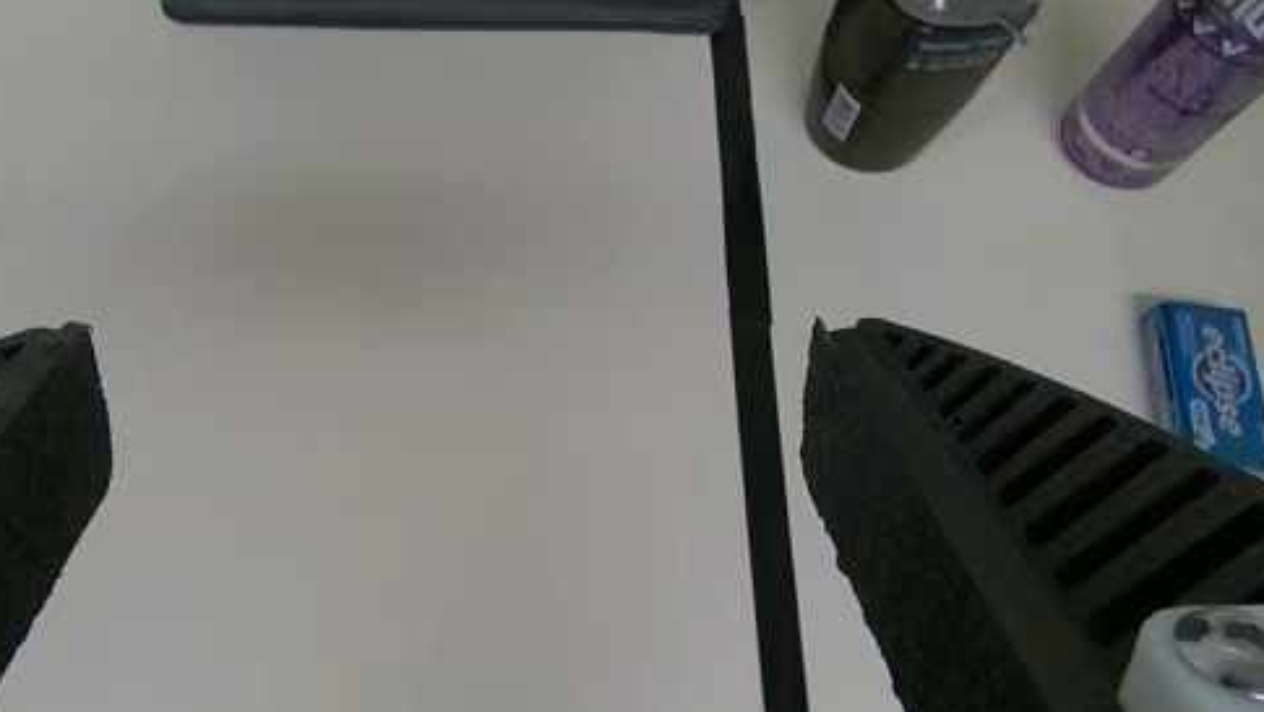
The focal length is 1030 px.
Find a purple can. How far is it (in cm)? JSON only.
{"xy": [1218, 43], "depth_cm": 41.2}
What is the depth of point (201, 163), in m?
0.505
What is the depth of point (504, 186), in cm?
50.2
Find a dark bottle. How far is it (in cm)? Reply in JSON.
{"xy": [916, 27], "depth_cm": 40.7}
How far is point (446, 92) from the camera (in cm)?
52.5
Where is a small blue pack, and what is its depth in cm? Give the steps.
Pixel: (1210, 387)
Endpoints: (1154, 401), (1258, 380)
Size in the image = sqrt((1258 - 1154)**2 + (401 - 380)**2) = 106 px
True size ~ 4.4 cm
Distance = focal length * true size / size in the image = 1030 * 4.4 / 106 = 42.8 cm
